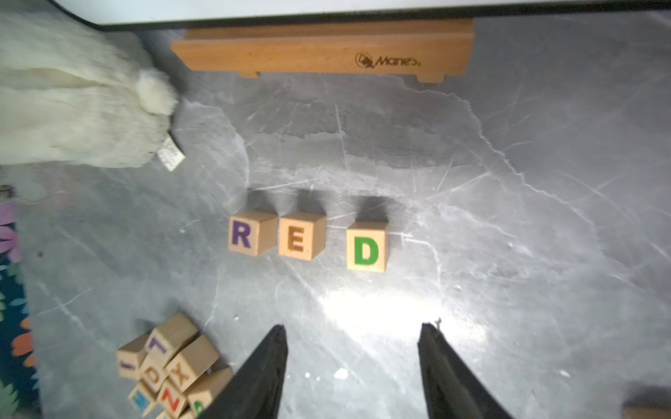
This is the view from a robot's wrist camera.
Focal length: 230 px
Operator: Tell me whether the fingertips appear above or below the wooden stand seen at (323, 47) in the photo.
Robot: below
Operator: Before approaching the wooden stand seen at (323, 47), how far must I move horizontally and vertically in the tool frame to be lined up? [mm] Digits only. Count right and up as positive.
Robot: -14, 104
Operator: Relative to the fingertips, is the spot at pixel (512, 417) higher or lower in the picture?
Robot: lower
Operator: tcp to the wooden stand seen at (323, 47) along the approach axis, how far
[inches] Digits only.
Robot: 4.0
